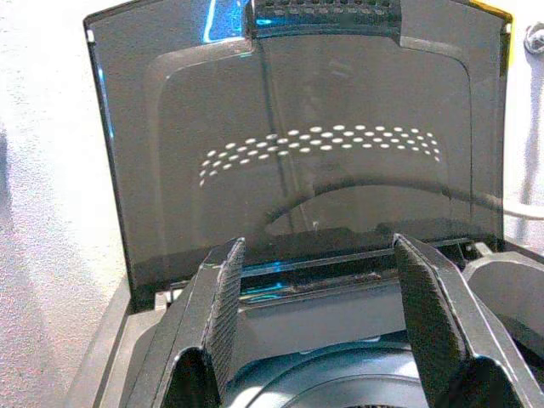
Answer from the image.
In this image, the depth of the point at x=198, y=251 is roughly 35.3 cm.
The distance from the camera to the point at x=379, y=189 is 39.0 cm.
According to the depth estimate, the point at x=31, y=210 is 47.1 cm from the camera.
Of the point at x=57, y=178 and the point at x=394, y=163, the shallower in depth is the point at x=394, y=163.
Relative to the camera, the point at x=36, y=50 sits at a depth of 43.1 cm.
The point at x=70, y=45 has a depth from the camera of 44.1 cm.
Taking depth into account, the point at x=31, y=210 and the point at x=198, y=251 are 28.4 cm apart.
